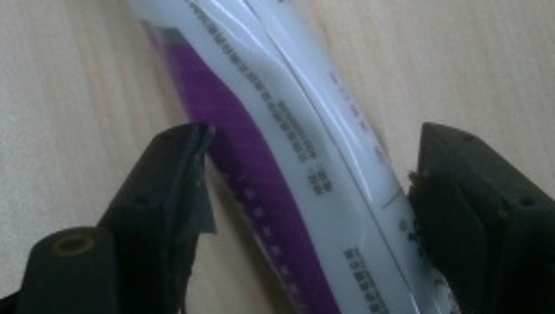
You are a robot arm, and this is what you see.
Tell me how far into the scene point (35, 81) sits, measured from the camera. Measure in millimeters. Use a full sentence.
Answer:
The z-distance from the camera to point (35, 81) is 114 millimeters.
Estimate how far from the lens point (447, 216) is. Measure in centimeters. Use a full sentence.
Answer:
Looking through the camera, point (447, 216) is about 8.2 centimeters away.
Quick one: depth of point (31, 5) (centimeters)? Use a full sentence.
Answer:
Point (31, 5) appears at a camera distance of 11.3 centimeters.
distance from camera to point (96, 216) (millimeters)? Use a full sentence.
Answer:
Along the camera's viewing axis, point (96, 216) is 116 millimeters out.
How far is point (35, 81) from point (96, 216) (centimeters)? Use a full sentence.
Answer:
The direct distance between point (35, 81) and point (96, 216) works out to 3.6 centimeters.
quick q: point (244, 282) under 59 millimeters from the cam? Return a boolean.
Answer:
False
